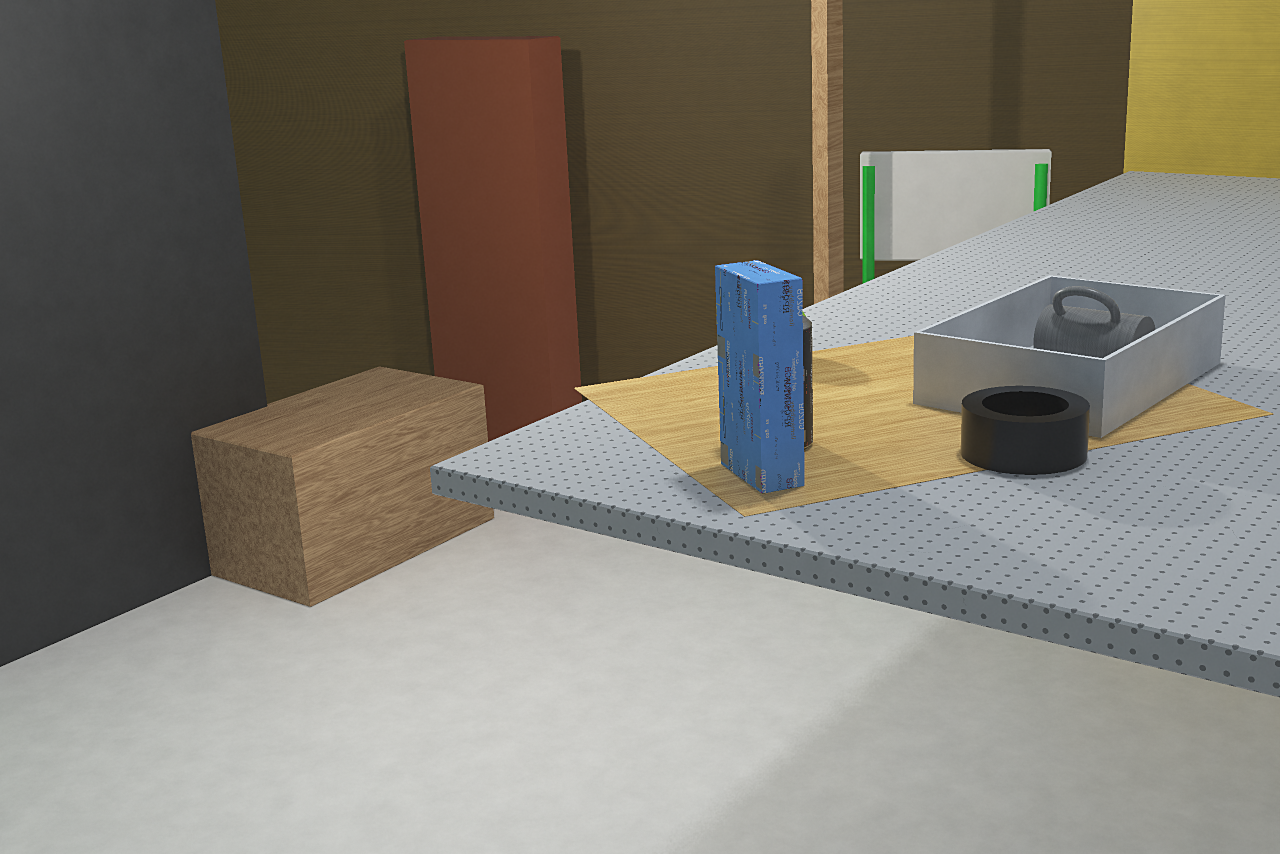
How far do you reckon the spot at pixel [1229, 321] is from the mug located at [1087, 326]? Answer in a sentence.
The mug located at [1087, 326] lies at a distance from the spot at pixel [1229, 321] of about 1.0 feet.
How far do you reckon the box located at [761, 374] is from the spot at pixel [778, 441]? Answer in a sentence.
The spot at pixel [778, 441] lies at a distance from the box located at [761, 374] of about 0.2 feet.
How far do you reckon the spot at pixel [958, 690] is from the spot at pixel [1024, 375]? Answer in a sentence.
The spot at pixel [1024, 375] lies at a distance from the spot at pixel [958, 690] of about 4.6 feet.
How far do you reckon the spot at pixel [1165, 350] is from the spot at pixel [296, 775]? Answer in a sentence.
The spot at pixel [296, 775] lies at a distance from the spot at pixel [1165, 350] of about 5.5 feet.
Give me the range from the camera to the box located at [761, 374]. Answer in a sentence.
The box located at [761, 374] is at a depth of 4.1 feet.
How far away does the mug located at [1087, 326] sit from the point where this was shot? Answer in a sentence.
In camera coordinates, the mug located at [1087, 326] has a depth of 5.0 feet.
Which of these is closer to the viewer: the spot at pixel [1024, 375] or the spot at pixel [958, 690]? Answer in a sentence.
Out of the spot at pixel [1024, 375] and the spot at pixel [958, 690], closest to the camera is the spot at pixel [1024, 375].
